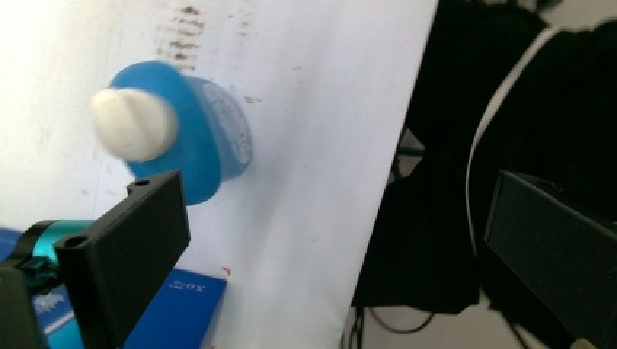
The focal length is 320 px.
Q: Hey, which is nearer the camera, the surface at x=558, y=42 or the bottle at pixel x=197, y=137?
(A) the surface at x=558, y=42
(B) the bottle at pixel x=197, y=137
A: (B)
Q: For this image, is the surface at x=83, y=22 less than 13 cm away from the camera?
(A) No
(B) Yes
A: (A)
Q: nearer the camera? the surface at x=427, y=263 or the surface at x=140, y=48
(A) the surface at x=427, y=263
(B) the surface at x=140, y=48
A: (B)
